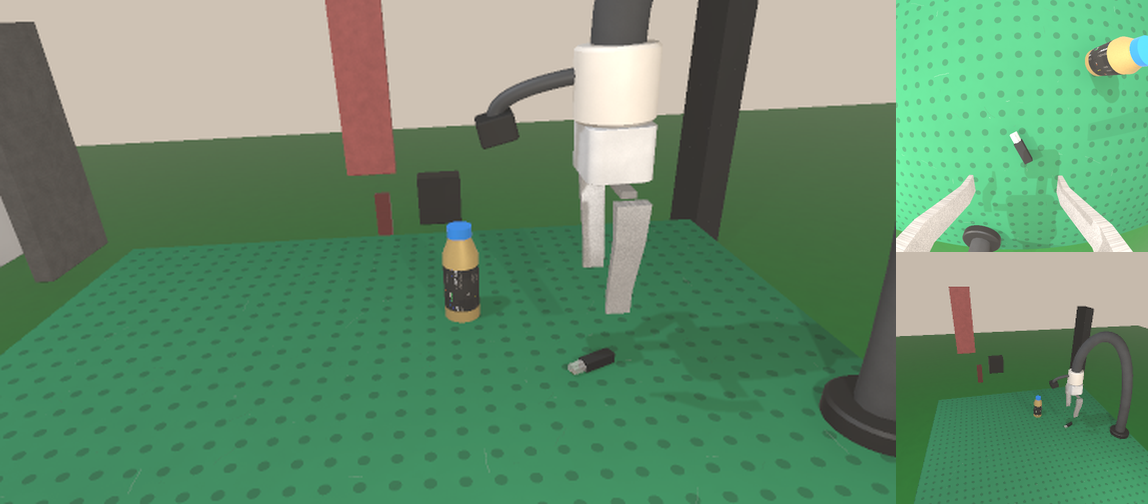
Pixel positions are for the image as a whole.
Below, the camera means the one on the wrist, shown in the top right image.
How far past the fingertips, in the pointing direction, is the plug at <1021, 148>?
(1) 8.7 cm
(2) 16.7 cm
1
